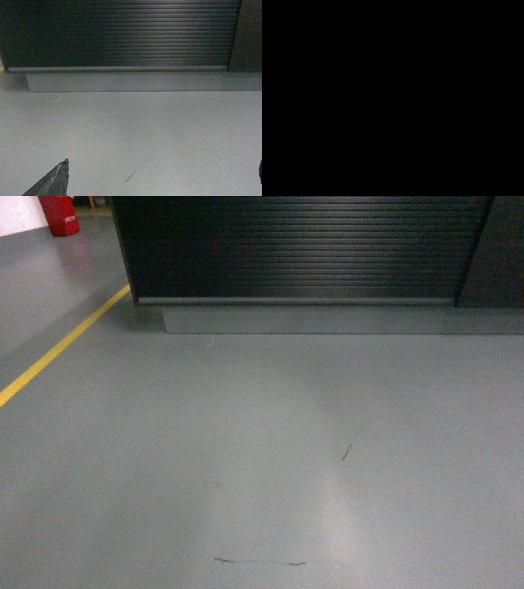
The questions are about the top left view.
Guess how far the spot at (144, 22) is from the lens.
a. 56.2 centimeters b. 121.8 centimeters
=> b
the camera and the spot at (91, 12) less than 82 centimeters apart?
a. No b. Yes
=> a
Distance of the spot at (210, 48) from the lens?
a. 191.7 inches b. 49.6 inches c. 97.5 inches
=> b
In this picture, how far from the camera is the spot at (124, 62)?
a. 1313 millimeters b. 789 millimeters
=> a
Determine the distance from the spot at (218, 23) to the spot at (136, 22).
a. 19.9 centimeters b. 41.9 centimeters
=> b
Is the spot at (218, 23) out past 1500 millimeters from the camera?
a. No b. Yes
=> a
